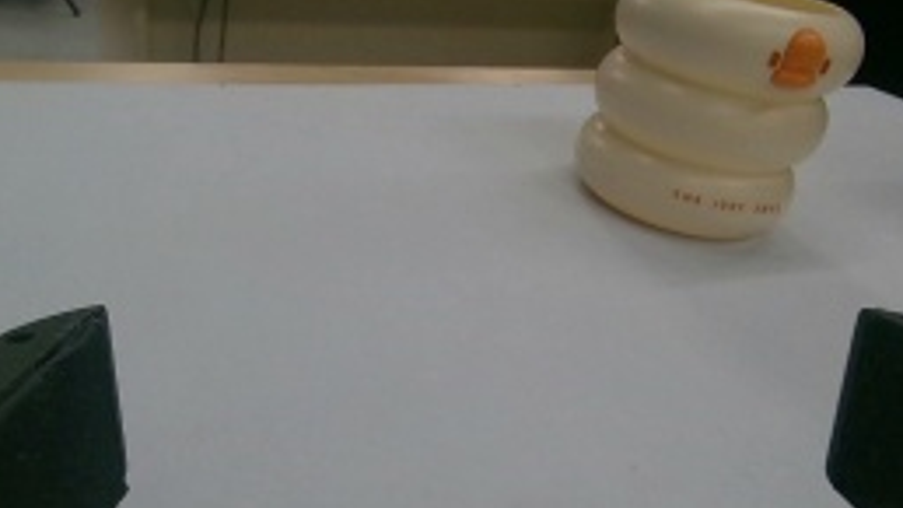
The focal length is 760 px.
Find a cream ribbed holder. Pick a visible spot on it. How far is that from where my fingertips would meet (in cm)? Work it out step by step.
Where the fingertips would meet: pixel (459, 376), depth ≈ 11.4 cm
Cream ribbed holder: pixel (722, 71), depth ≈ 30.0 cm
Ahead = object depth - fingertip depth = 30.0 - 11.4 = 18.6 cm
Right of the fingertips ≈ 12.0 cm
Down from the fingertips ≈ -10.8 cm
Total distance = √(ahead² + right² + down²) = √(18.6² + 12.0² + (-10.8)²) = 24.6 cm
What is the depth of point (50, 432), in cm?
7.6
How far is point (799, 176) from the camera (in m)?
0.453
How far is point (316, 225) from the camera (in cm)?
30.8
